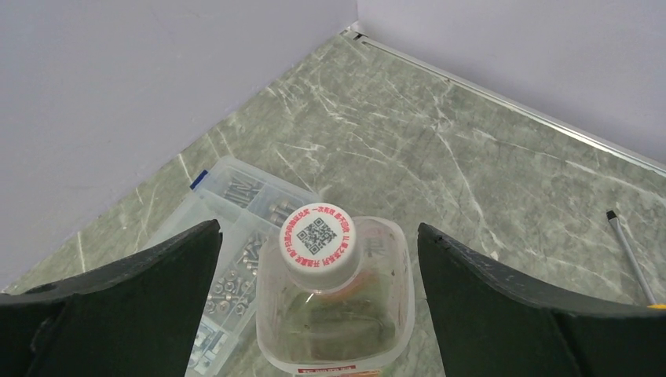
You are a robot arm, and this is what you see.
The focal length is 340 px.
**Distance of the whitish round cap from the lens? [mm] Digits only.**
121

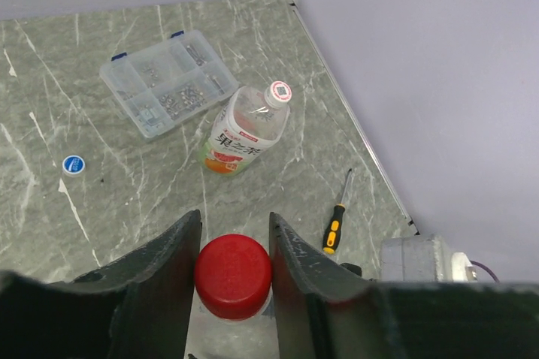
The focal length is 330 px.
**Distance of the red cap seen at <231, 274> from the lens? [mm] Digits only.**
125

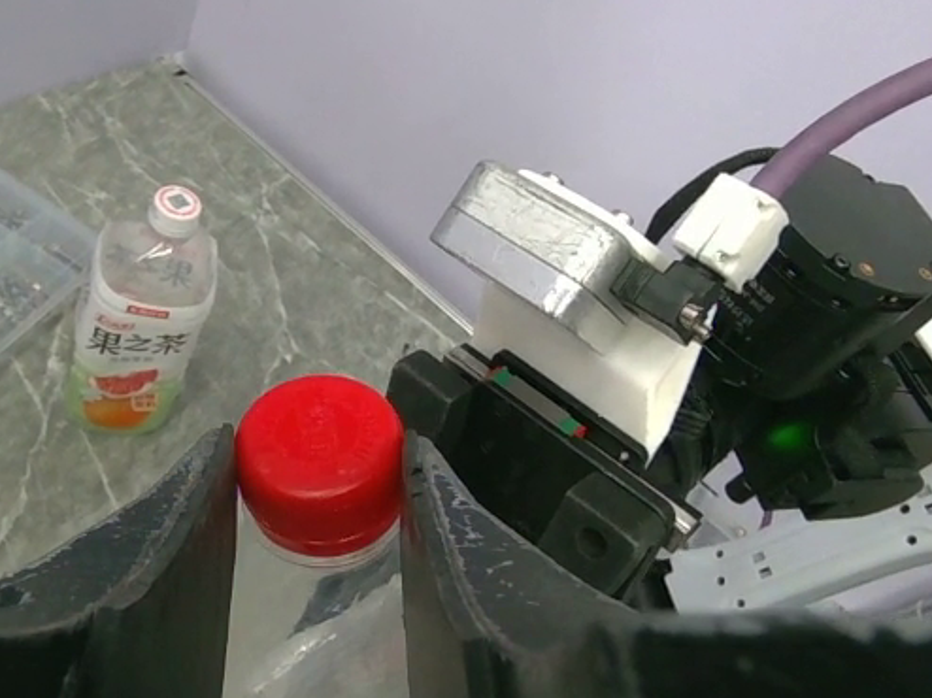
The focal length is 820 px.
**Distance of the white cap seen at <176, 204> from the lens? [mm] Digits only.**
502

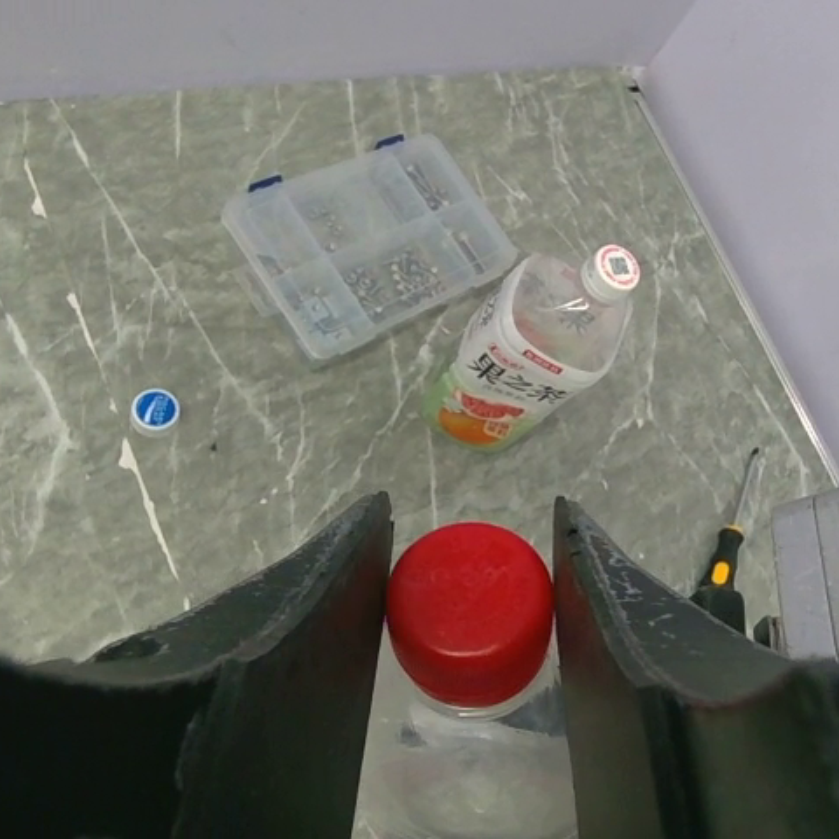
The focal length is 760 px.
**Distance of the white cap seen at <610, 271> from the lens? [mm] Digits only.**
423

